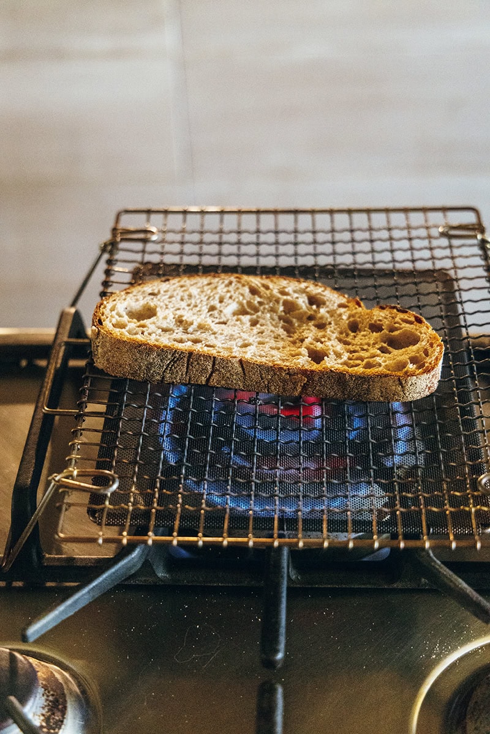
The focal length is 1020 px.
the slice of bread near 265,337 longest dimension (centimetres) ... 17.0
